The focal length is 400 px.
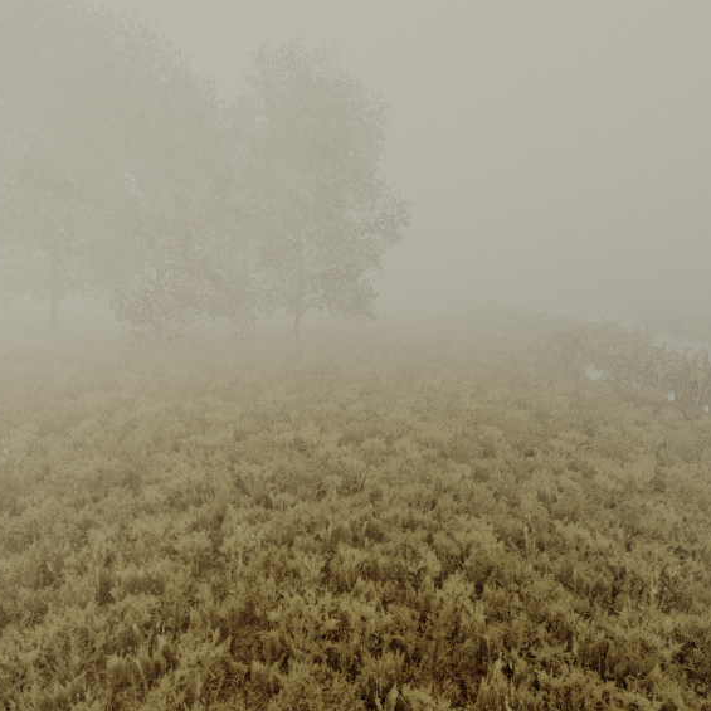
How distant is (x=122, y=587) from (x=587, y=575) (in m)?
5.82

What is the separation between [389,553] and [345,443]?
12.2 ft

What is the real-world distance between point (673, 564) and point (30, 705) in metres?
7.36

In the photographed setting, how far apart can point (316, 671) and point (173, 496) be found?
12.5ft

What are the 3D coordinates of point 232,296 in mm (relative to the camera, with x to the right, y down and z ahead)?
(-6608, -3165, 21335)

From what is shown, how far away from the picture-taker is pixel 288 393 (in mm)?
12315

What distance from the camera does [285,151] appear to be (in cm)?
1882

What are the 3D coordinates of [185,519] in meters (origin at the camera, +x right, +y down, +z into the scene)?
(-2.42, 2.33, 5.70)

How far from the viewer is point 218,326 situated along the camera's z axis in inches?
1038

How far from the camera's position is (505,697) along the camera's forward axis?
3.35m

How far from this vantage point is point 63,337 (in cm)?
2021

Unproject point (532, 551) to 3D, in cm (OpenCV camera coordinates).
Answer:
(254, 281, 588)

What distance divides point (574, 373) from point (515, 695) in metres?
15.5

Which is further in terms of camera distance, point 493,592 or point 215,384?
point 215,384

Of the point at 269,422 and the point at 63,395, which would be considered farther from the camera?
the point at 63,395

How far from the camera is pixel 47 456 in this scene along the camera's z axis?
308 inches

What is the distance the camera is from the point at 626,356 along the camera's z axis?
1755 cm

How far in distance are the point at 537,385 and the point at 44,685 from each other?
14.9m

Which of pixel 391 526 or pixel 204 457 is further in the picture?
pixel 204 457

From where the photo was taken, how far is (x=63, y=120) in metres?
16.1

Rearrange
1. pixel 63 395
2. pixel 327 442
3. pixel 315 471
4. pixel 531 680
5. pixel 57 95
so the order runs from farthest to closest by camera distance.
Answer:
pixel 57 95, pixel 63 395, pixel 327 442, pixel 315 471, pixel 531 680

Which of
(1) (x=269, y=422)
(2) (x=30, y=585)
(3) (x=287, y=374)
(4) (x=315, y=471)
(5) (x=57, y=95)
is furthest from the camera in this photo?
(5) (x=57, y=95)
